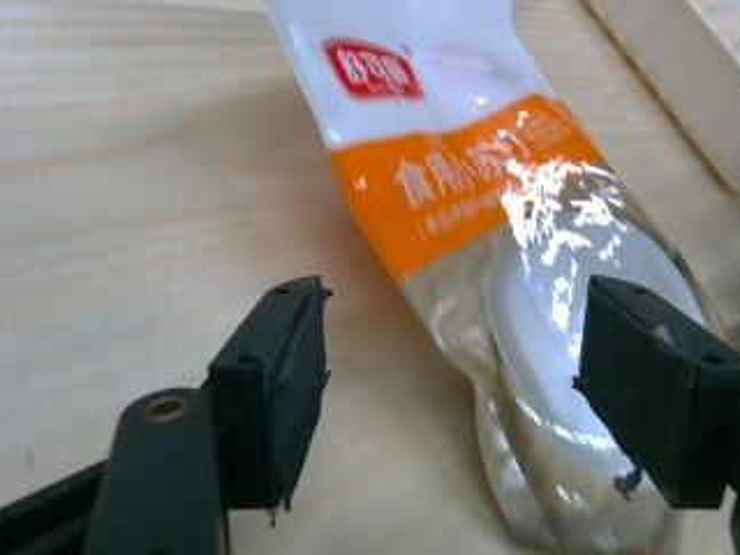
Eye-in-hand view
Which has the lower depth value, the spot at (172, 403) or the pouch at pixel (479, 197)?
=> The spot at (172, 403).
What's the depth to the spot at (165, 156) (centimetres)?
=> 15.2 cm.
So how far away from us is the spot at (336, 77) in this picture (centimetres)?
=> 14.2 cm.
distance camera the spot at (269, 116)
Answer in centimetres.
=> 17.6 cm.
